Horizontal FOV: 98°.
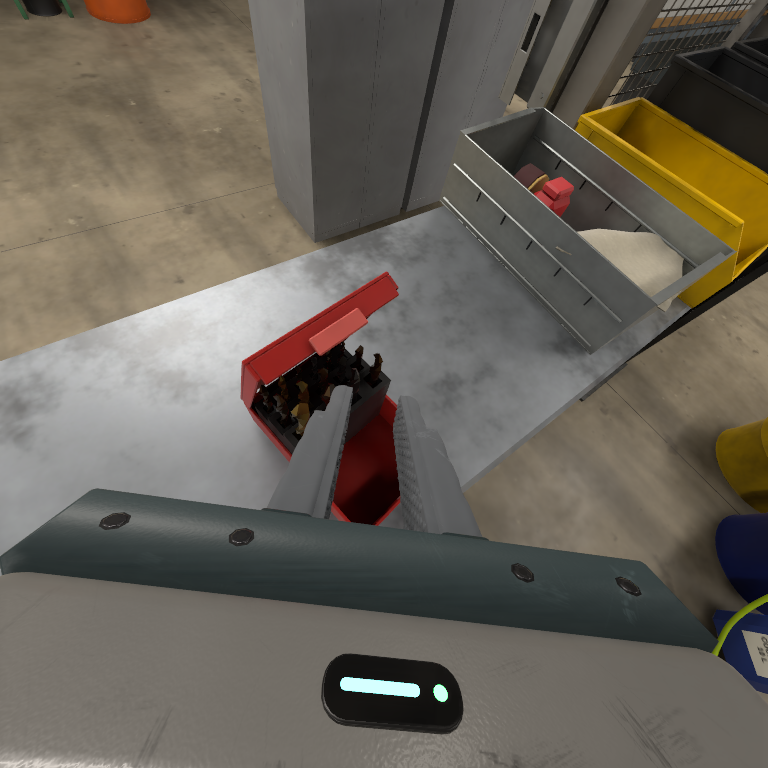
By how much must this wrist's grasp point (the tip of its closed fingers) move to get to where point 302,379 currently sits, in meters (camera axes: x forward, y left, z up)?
(0.105, 0.071, 0.020)

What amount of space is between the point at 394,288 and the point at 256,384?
11.2 centimetres

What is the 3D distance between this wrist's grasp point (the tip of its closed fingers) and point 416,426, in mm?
52

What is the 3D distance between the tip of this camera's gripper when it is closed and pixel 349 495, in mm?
178

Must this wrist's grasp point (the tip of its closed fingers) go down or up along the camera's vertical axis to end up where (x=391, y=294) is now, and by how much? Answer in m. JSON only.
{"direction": "up", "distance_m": 0.078}

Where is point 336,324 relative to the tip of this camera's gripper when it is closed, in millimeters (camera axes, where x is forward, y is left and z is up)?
(-3, 23, 52)

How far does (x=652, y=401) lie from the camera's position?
1.684m

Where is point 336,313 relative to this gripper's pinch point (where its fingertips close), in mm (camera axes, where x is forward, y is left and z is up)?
(3, 24, 60)

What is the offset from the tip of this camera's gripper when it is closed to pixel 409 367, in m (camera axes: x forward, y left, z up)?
(0.230, -0.040, 0.037)

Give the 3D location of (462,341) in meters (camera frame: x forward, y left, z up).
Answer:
(0.470, -0.112, 0.061)

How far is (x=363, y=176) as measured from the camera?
65.86 inches

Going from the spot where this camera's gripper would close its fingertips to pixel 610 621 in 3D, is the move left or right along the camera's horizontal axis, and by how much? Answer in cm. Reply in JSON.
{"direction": "right", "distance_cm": 4.9}

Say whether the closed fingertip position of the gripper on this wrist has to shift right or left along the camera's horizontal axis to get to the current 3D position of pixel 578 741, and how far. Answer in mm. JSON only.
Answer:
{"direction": "right", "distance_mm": 32}

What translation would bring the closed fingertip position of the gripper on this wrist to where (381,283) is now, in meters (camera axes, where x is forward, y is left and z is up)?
(0.019, -0.005, 0.085)

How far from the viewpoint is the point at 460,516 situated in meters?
0.101

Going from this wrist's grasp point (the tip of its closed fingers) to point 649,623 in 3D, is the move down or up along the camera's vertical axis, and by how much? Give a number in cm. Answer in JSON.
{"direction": "down", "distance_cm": 3.1}

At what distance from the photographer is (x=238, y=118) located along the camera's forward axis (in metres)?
2.269

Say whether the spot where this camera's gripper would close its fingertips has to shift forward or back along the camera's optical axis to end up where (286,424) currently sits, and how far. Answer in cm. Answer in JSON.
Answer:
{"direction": "forward", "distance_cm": 9.3}
